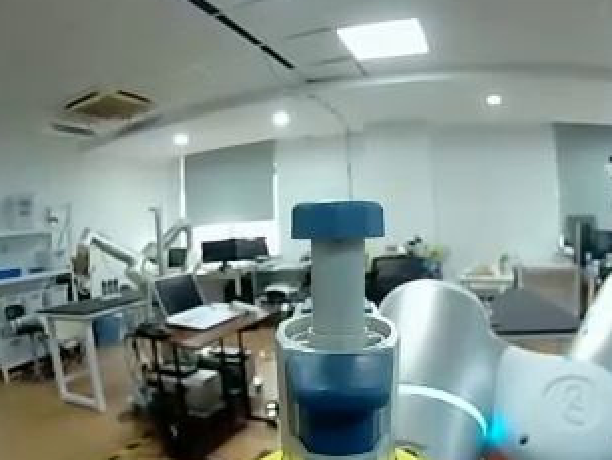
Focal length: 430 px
Prompt: Along the viewing direction, how far away is the spot at (145, 125)? Answer in m.
Response: Somewhere near 4.54 metres.

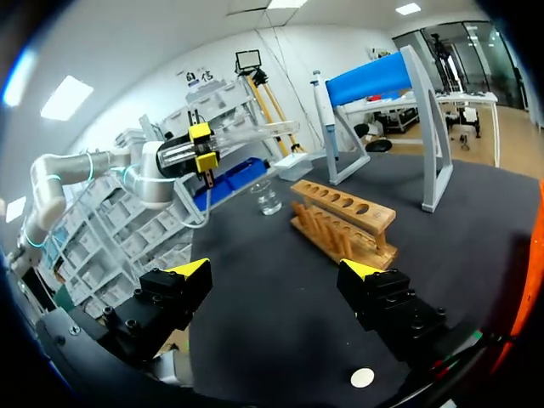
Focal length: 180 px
Prompt: Along the viewing direction, how far away is the spot at (138, 231)? Answer in m.
Response: Somewhere near 1.61 metres.

